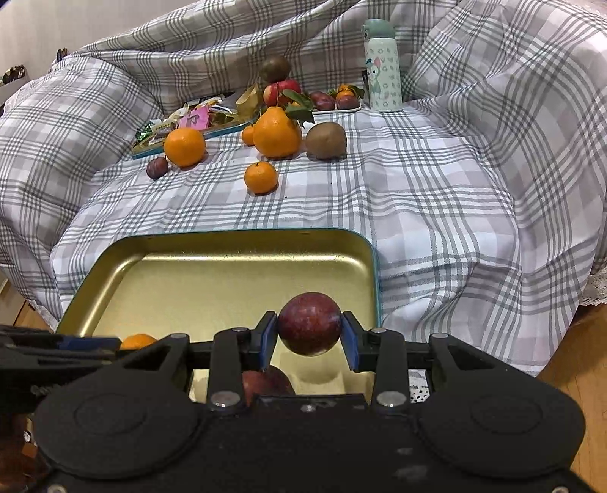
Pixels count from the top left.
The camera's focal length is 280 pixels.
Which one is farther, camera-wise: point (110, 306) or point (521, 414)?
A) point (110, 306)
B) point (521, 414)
A
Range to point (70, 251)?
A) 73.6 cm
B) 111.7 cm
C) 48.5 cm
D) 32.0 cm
D
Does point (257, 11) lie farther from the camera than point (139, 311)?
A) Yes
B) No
A
